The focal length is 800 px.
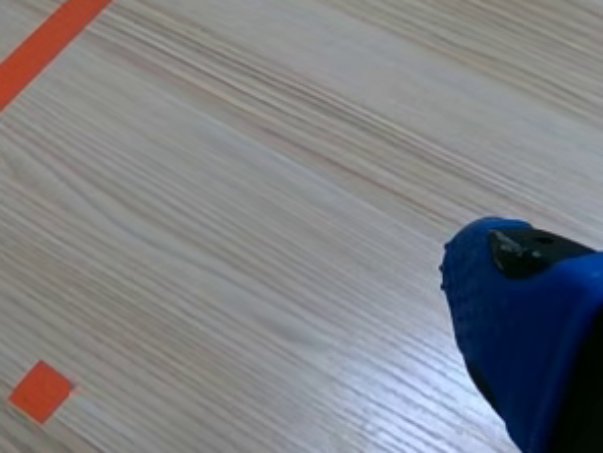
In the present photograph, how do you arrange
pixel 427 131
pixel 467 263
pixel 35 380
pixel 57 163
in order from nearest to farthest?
1. pixel 467 263
2. pixel 35 380
3. pixel 57 163
4. pixel 427 131

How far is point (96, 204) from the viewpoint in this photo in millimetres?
348

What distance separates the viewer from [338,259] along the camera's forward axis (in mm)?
346

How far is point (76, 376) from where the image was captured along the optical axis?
309 mm

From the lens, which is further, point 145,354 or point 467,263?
point 145,354

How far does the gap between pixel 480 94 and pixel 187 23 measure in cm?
15.0

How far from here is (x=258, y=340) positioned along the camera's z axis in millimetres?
325

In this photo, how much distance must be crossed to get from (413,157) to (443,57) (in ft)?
0.209

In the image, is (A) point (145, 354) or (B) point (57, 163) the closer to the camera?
(A) point (145, 354)

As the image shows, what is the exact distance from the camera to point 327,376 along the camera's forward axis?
1.049 ft

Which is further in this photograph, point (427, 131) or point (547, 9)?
point (547, 9)

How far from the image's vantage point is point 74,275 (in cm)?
33.1

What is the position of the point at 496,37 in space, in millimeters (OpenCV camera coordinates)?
(98, -96, 414)

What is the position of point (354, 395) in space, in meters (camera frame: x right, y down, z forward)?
(0.020, 0.066, 0.317)

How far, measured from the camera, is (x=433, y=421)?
316 millimetres

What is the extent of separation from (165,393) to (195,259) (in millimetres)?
60

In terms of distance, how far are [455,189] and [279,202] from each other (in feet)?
0.262

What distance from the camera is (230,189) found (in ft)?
1.173

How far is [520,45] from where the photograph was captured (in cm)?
41.3

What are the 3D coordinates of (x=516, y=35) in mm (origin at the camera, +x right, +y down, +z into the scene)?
(108, -97, 416)

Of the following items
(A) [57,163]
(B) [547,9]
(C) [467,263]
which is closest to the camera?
(C) [467,263]

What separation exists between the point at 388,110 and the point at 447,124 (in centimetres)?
2.8

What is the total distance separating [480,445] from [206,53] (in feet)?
0.727
